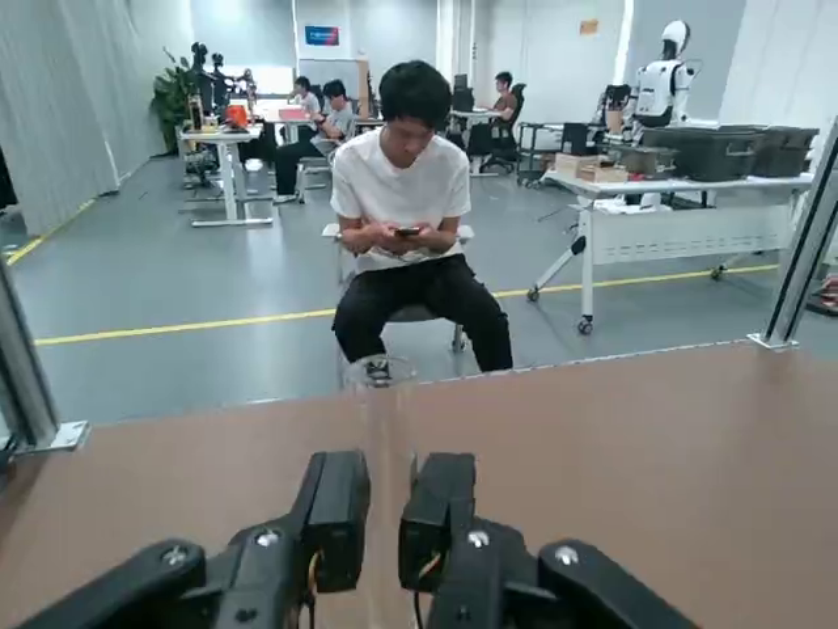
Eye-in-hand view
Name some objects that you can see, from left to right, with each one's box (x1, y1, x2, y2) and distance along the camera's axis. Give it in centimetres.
- green potted plant: [152, 48, 196, 153]; 634.1 cm
- white desk: [179, 126, 272, 227]; 493.4 cm
- black office chair: [240, 122, 278, 164]; 513.8 cm
- white chair: [297, 119, 356, 203]; 602.3 cm
- whiteboard: [299, 59, 361, 101]; 600.1 cm
- white desk: [452, 107, 500, 177]; 591.3 cm
- black office chair: [479, 84, 526, 174]; 609.8 cm
- white desk: [528, 170, 813, 334]; 259.3 cm
- cardboard box: [554, 153, 600, 177]; 254.7 cm
- cardboard box: [577, 165, 628, 182]; 239.1 cm
- white humanoid robot: [626, 21, 695, 210]; 357.2 cm
- black plastic crate: [753, 127, 820, 177]; 259.7 cm

